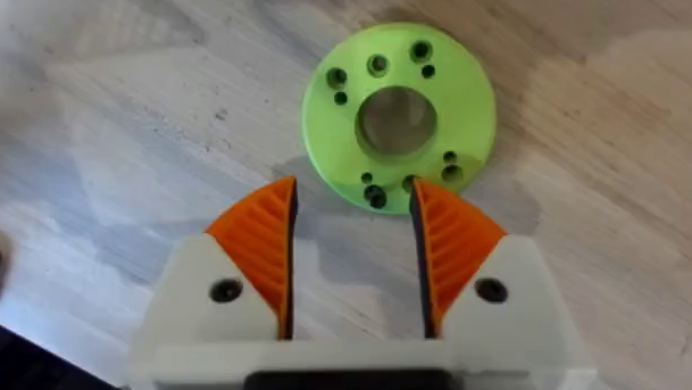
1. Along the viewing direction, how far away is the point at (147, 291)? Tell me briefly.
11.0 inches.
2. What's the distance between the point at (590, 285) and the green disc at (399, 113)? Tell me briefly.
Roughly 5.6 inches.
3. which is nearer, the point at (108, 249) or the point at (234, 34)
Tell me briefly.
That would be the point at (234, 34).
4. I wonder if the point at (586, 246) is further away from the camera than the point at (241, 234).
yes
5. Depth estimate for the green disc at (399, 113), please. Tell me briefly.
Estimated at 8.1 inches.
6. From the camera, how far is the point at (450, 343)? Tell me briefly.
Somewhere near 4.6 inches.
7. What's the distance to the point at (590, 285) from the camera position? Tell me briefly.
It's about 9.0 inches away.
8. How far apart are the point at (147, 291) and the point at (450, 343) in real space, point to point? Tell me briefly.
My estimate is 9.1 inches.
